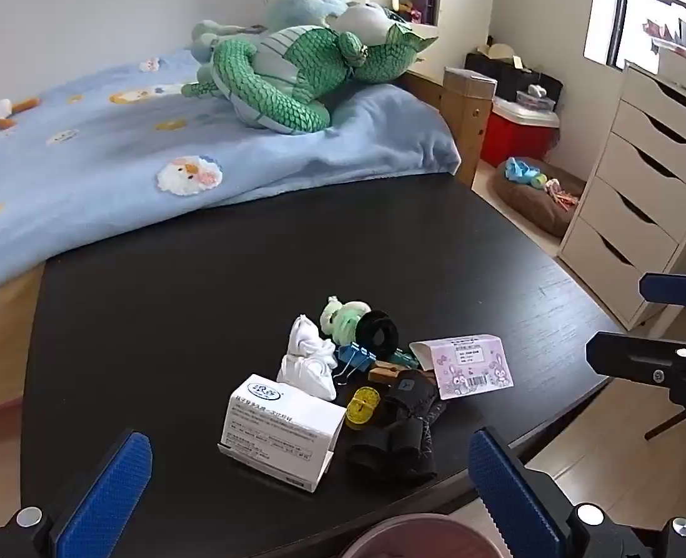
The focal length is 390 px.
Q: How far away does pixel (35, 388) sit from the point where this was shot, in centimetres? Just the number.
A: 24.4
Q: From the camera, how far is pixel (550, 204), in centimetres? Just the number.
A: 121.7
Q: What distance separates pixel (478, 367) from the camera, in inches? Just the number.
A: 10.6
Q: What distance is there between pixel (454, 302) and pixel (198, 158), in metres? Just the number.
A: 0.363
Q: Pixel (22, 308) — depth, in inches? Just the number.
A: 14.9
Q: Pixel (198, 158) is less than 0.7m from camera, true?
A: yes
